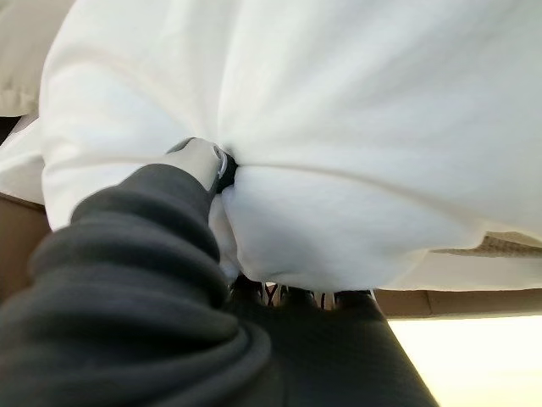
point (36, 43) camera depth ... 0.397 m
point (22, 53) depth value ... 0.402 m
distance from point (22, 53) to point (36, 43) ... 0.029 m
